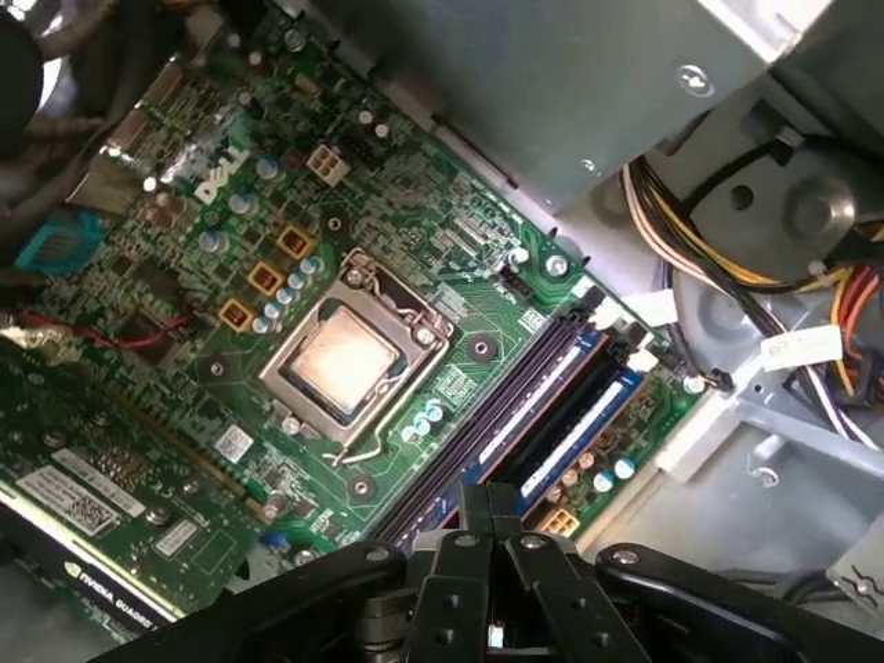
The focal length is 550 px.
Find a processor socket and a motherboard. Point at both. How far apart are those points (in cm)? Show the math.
Processor socket: pixel (369, 341), depth ≈ 21.1 cm
Motherboard: pixel (314, 316), depth ≈ 21.1 cm
Difference across the image ≈ 2.4 cm
Depth difference = 21.1 - 21.1 = 0.0 cm
Straight-line distance = √(difference across the image² + depth difference²) = √(2.4² + 0.0²) = 2.4 cm
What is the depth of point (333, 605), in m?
0.094
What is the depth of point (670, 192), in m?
0.202
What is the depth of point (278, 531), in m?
0.222
